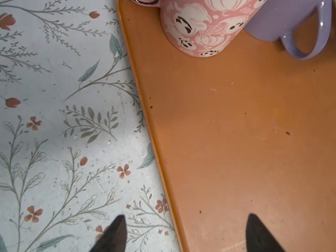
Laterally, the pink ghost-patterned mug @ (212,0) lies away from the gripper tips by 0.02 m right.
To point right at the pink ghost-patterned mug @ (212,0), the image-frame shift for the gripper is up.
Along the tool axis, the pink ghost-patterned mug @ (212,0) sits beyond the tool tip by 0.10 m.
